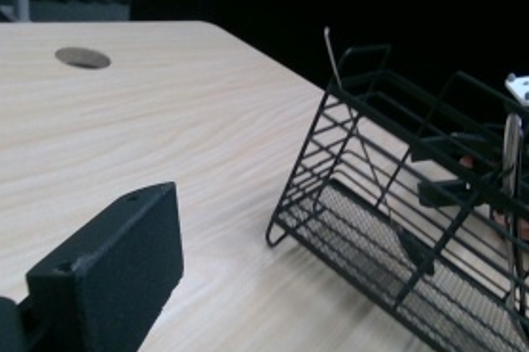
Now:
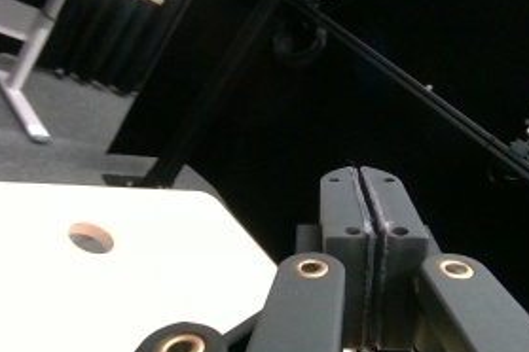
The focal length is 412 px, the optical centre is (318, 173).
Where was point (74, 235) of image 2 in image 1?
[64, 58]
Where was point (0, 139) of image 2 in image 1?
hidden
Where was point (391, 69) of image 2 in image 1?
out of view
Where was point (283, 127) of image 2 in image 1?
out of view
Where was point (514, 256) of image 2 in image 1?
out of view
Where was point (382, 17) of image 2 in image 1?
out of view
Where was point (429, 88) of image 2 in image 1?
out of view
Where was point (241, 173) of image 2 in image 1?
[262, 38]
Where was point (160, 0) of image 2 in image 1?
out of view
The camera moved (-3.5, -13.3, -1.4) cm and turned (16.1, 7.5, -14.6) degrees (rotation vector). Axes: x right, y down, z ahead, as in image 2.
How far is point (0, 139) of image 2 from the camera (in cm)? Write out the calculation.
In image 1: hidden, so can't triangulate
Depth ≈ 148.7 cm
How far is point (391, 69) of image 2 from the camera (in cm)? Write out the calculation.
In image 1: out of view, so can't triangulate
Depth ≈ 131.0 cm
